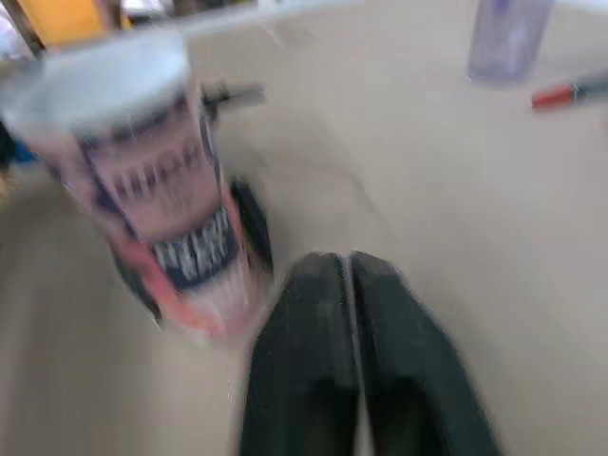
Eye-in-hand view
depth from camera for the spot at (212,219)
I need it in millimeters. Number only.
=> 165
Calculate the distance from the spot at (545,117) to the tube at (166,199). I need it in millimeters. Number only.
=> 358
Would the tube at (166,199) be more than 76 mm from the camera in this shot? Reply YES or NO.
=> YES
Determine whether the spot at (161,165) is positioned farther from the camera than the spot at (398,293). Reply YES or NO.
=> YES
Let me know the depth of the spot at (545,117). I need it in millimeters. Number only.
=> 346
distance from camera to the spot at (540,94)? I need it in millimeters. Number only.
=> 376
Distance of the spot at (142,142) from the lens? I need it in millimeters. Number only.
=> 124
